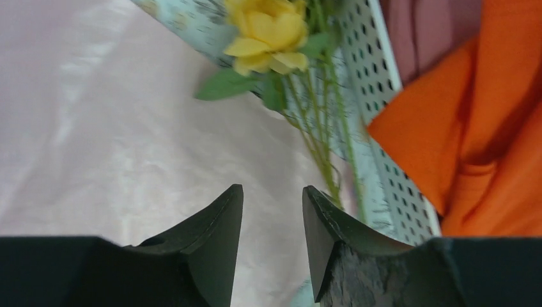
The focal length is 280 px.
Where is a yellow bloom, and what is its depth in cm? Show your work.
Location: (268, 20)
Opposite edges: (237, 37), (306, 37)
Size in pixels = 306 - 237 = 69 px
Actual size ≈ 5.1 cm
Depth = focal length * actual size / size in pixels = 280 * 5.1 / 69 = 20.7 cm
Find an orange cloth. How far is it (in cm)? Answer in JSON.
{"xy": [456, 129], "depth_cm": 18.2}
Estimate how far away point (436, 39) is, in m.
0.182
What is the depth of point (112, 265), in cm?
3.7
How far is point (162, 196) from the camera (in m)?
0.258
